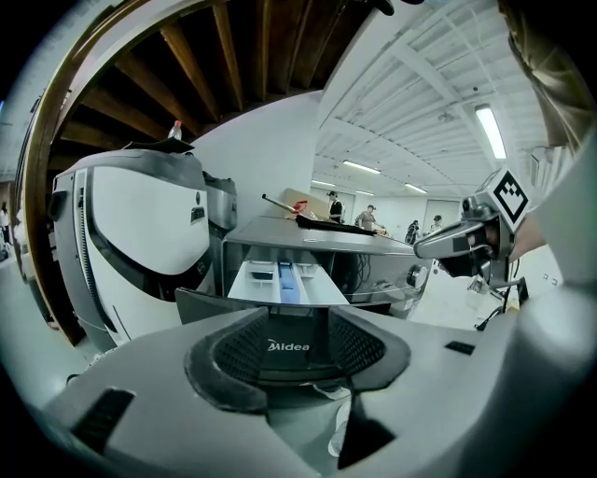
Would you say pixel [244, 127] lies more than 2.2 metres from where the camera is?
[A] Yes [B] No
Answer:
B
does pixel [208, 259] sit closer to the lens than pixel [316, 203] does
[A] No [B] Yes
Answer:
B
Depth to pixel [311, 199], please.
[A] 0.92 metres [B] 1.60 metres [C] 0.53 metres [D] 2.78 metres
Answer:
B
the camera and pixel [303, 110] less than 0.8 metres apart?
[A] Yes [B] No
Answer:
B
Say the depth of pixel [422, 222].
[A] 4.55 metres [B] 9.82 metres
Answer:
A
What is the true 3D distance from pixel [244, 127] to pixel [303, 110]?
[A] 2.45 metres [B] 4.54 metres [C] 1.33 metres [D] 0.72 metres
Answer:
D
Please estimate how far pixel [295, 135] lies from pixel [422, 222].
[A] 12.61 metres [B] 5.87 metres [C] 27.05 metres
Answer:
B
